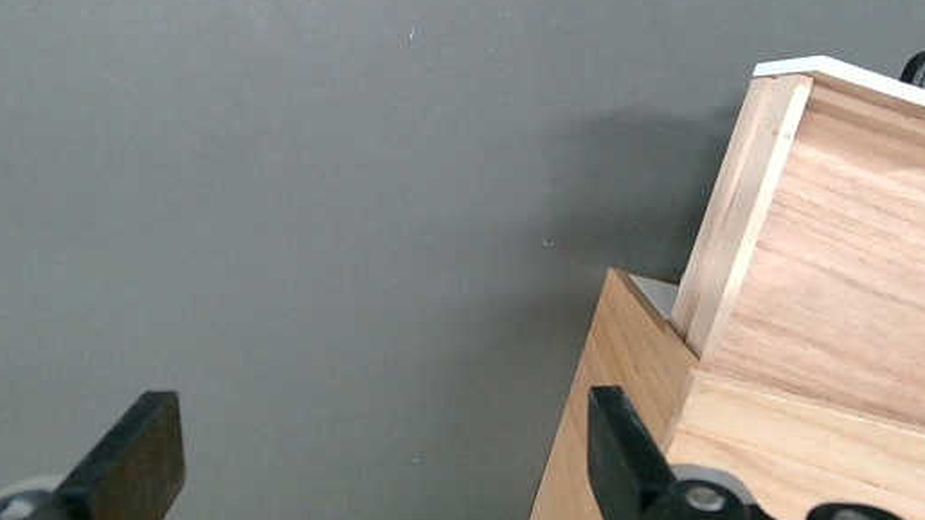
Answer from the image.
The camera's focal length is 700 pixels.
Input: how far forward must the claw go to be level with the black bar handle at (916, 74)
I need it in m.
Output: About 0.257 meters along the axis.
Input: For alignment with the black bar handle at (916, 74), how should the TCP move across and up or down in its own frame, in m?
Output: Go 0.298 meters to the right and 0.098 meters up.
